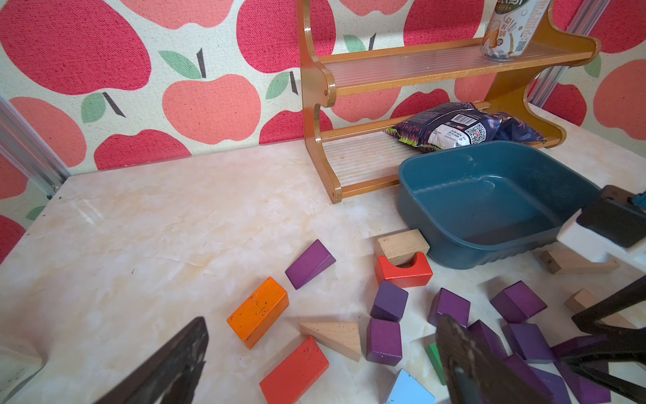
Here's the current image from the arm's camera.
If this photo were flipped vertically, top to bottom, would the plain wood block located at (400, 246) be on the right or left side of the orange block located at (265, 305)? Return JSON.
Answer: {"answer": "right"}
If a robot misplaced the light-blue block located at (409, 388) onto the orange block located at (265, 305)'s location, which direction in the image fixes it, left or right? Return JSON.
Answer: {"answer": "right"}
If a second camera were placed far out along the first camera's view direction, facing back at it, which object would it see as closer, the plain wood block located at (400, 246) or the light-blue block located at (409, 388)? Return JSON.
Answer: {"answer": "the plain wood block"}
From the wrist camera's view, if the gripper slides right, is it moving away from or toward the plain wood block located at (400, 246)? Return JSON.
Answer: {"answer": "toward"}
